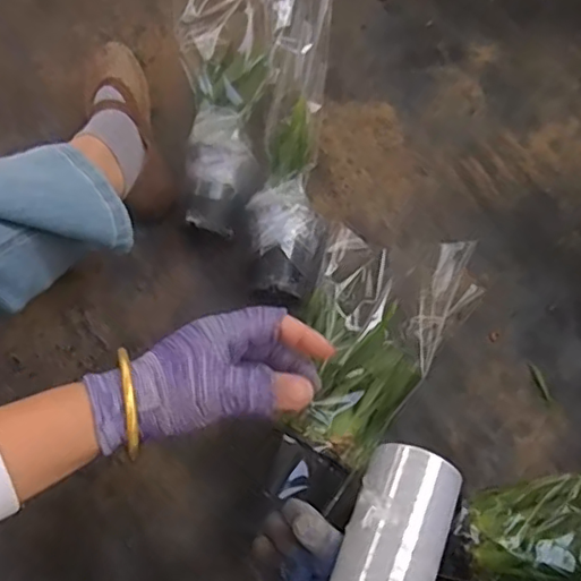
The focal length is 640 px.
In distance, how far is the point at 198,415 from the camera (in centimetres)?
37.7

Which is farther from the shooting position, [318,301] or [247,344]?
[318,301]

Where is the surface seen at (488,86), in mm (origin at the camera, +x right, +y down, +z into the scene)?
(257, -264, 858)

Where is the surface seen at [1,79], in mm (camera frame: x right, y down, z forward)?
(-397, -289, 879)

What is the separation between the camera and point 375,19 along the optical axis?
90.9 centimetres

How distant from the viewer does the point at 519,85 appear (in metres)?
0.849

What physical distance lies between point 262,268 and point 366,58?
36.7cm

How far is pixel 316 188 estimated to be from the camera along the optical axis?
0.817 meters

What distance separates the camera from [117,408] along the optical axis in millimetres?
374

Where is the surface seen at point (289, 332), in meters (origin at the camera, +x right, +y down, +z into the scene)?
(-0.001, 0.028, 0.430)

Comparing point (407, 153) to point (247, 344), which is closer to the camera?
point (247, 344)

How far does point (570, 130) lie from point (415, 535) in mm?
611

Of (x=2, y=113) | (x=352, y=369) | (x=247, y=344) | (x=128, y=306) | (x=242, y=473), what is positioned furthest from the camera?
(x=2, y=113)

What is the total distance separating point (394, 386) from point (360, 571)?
0.262 m

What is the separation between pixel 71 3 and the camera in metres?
0.917

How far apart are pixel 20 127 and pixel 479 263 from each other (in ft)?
2.058

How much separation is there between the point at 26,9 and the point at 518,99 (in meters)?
0.687

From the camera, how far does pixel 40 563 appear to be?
649mm

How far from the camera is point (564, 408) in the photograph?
703mm

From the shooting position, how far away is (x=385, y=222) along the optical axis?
797 mm

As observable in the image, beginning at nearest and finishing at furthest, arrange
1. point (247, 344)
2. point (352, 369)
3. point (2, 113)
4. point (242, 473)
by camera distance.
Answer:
point (247, 344)
point (352, 369)
point (242, 473)
point (2, 113)

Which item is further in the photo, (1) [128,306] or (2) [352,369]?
(1) [128,306]

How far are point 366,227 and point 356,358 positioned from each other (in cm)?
22.7
